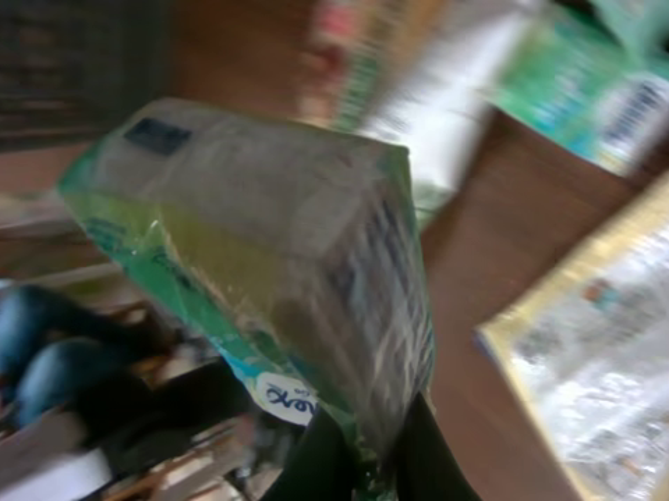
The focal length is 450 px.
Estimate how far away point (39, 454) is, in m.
0.345
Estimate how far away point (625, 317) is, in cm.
20.1
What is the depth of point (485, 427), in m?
0.312
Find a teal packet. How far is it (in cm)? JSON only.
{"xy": [601, 99], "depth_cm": 20.3}
